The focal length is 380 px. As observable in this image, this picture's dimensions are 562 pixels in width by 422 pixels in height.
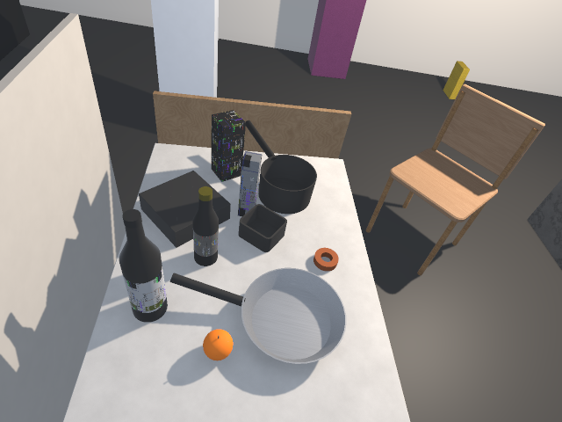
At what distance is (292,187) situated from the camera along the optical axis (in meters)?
1.216

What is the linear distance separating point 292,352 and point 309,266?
244mm

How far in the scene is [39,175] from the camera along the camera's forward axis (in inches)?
34.04

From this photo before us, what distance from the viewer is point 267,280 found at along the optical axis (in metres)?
0.920

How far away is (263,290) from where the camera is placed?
3.014ft

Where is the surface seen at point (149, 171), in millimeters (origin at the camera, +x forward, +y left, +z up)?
(1182, 411, 122)

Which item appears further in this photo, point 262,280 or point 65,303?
point 65,303

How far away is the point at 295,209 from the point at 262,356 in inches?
17.83

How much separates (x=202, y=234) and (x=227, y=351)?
264mm

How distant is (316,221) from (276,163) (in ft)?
0.741

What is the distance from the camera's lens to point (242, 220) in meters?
1.024

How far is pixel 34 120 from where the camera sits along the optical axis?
82.7 centimetres

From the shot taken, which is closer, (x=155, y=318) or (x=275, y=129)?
(x=155, y=318)

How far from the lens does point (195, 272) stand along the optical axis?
0.944 m

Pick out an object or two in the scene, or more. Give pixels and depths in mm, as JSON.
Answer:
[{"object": "box", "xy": [227, 144], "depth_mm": 1104}, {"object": "bottle", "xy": [142, 271], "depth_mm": 706}, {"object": "pot", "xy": [284, 178], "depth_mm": 1243}]

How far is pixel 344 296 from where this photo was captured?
3.126 ft

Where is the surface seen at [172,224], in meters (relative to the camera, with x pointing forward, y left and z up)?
(0.962, 0.276, -0.035)

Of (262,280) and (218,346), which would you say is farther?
(262,280)
